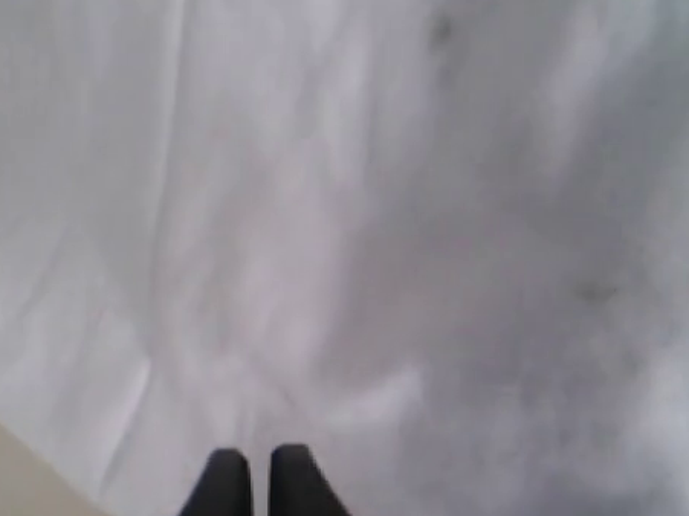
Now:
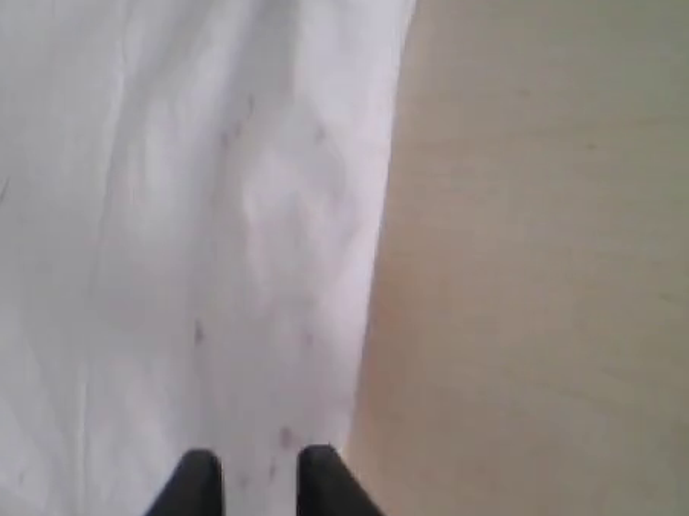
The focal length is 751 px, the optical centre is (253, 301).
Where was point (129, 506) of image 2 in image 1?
[270, 384]
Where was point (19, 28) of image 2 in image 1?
out of view
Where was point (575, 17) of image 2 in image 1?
out of view
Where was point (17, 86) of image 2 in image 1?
out of view
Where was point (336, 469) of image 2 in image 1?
on the gripper
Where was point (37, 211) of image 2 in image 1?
out of view
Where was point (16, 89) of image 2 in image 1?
out of view
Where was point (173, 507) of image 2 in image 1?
on the gripper
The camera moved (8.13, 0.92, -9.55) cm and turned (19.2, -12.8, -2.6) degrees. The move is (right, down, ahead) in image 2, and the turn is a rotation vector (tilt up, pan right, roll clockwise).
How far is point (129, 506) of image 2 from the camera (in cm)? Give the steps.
Match in image 1: (270, 384)
Lens distortion: small
With the camera's turn undone = (270, 384) rotated by (-19.2, 12.8, 2.6) degrees = (443, 673)
Shift in x = 443 − 129 = 314 px
Pixels from centre = 443 − 253 = 190 px
Depth = (focal length × move right − pixels from centre × move ahead) ÷ shift = (751 × 8.13 − 190 × (-9.55)) ÷ 314 = (6105.63 − (-1814.5)) ÷ 314 = 7920.13 ÷ 314 = 25.2 cm
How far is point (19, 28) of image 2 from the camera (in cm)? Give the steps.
Match in image 1: out of view, so can't triangulate
Estimated depth ≈ 31.3 cm
